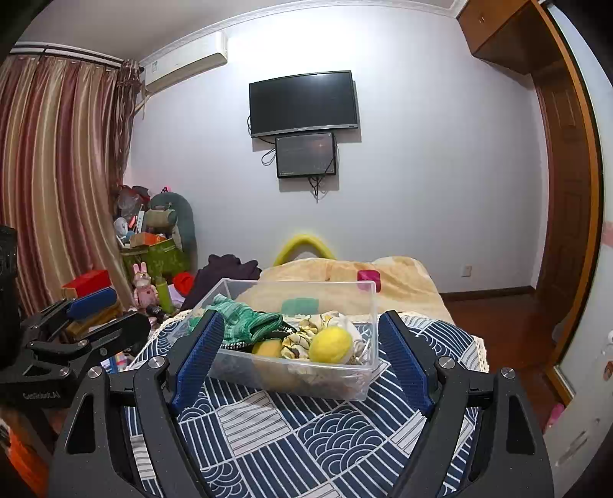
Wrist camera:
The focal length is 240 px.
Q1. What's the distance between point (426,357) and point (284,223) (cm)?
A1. Straight line: 164.8 cm.

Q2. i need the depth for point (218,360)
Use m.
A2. Point (218,360) sits about 0.254 m away.

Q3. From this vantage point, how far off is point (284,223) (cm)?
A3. The camera is 169.6 cm from point (284,223).

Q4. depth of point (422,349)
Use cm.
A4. Its depth is about 8.3 cm.

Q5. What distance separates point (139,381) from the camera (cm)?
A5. Somewhere near 6.0 cm.

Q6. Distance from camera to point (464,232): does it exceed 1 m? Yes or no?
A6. yes

